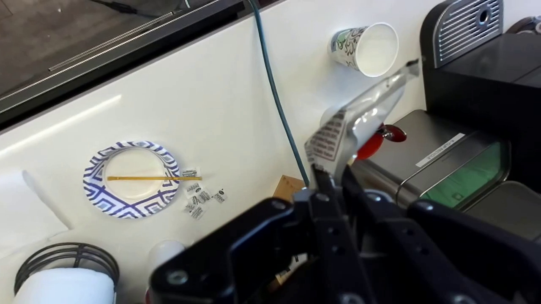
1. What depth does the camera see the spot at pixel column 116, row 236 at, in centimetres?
59.5 centimetres
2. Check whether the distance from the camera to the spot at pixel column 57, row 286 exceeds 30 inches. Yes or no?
No
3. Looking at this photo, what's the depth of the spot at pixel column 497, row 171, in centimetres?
64.2 centimetres
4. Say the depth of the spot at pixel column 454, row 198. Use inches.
25.4 inches
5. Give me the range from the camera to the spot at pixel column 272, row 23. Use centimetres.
55.2 centimetres
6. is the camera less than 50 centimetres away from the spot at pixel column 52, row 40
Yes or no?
No
